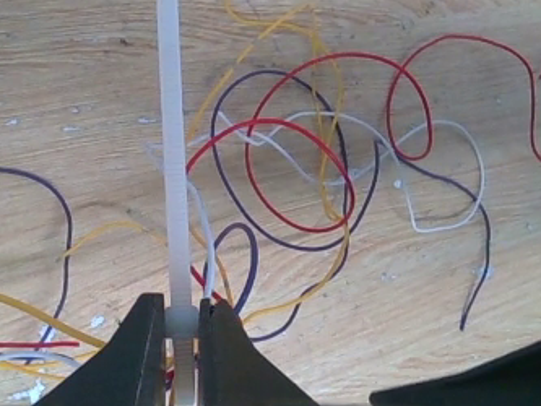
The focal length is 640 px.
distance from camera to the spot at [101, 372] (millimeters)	91
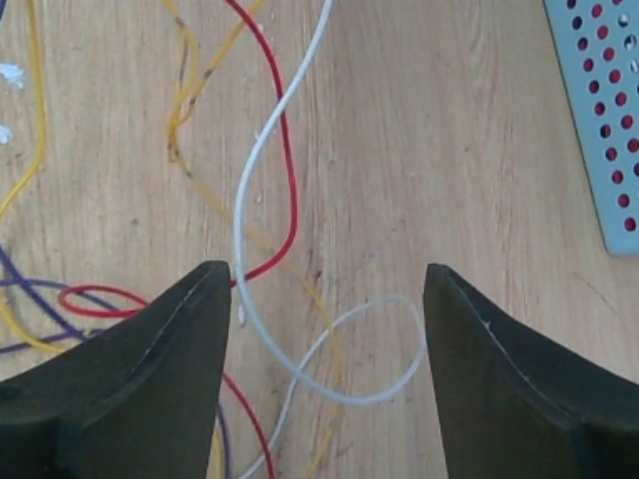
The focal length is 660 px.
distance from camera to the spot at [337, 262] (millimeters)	296
